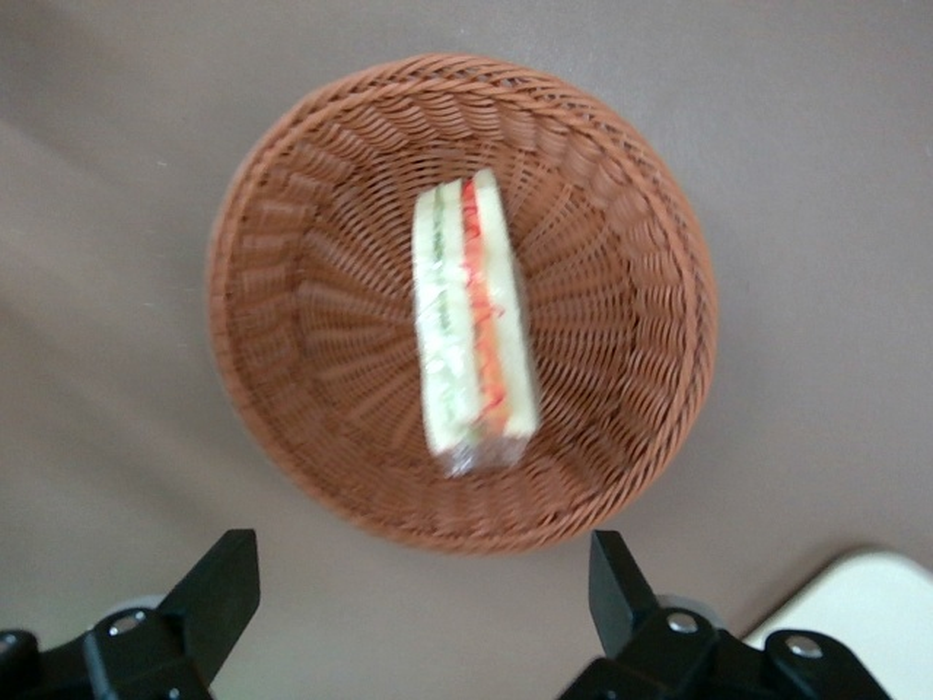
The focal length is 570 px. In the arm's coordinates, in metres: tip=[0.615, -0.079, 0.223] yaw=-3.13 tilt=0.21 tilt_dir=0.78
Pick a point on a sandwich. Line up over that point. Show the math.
Sandwich: pixel (470, 328)
Going straight down, the gripper lands at: (474, 406)
Gap right in the picture ≈ -0.005 m
Gap up in the picture ≈ 0.029 m
Picture right, in the arm's axes = (cos(yaw), sin(yaw)) = (cos(-3.13), sin(-3.13)) = (-1.000, -0.012)
Picture up, in the arm's axes = (-sin(yaw), cos(yaw)) = (0.012, -1.000)
Move = gap right × picture right + gap up × picture up = -0.005 × (-1.000, -0.012) + 0.029 × (0.012, -1.000) = (0.005, -0.029) m
Target = tip + move = (0.615, -0.079) + (0.005, -0.029) = (0.620, -0.108) m
Distance to move = √(0.005² + (-0.029)²) = 0.029 m
Lined up before the move (within 0.02 m)? 0.029 ≥ 0.02, so no
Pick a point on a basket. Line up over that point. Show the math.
Basket: pixel (293, 292)
Going straight down, the gripper lands at: (474, 406)
Gap right in the picture ≈ -0.134 m
Gap up in the picture ≈ 0.029 m
Picture right, in the arm's axes = (cos(yaw), sin(yaw)) = (cos(-3.13), sin(-3.13)) = (-1.000, -0.012)
Picture up, in the arm's axes = (-sin(yaw), cos(yaw)) = (0.012, -1.000)
Move = gap right × picture right + gap up × picture up = -0.134 × (-1.000, -0.012) + 0.029 × (0.012, -1.000) = (0.134, -0.027) m
Target = tip + move = (0.615, -0.079) + (0.134, -0.027) = (0.749, -0.106) m
Distance to move = √(0.134² + (-0.027)²) = 0.137 m
Lined up before the move (within 0.02 m)? 0.137 ≥ 0.02, so no
